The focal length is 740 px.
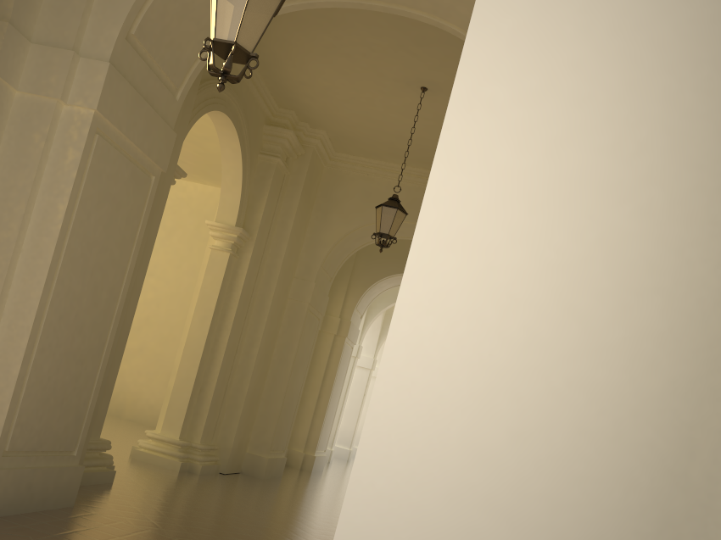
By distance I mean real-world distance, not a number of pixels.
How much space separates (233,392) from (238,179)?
12.6ft

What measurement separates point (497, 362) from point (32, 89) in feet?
21.0

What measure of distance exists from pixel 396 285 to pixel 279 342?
6.38 meters

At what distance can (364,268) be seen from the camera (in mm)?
19406

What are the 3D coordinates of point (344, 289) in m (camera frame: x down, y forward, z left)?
(0.51, 19.26, 0.40)

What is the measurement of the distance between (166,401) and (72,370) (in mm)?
6136

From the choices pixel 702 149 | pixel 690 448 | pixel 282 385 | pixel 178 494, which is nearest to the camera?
pixel 690 448

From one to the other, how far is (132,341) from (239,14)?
16.6 m

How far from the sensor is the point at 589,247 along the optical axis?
1151 mm

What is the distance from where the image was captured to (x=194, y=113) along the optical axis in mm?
10715

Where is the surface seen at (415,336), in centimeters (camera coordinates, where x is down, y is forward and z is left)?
(10, 116, -9)

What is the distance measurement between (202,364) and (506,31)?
39.3ft

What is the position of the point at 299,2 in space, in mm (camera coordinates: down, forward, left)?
(-2684, 7983, 619)

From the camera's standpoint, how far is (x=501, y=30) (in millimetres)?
1254

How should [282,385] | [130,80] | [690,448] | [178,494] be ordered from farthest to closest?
[282,385] → [178,494] → [130,80] → [690,448]

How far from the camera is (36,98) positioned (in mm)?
6557

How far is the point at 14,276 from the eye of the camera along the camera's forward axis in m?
6.32

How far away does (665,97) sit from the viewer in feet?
3.90

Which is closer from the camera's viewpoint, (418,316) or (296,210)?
(418,316)

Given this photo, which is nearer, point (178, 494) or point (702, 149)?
point (702, 149)

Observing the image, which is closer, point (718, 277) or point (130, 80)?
point (718, 277)

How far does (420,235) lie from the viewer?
1.19 metres

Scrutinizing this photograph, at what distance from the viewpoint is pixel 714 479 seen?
1045 millimetres
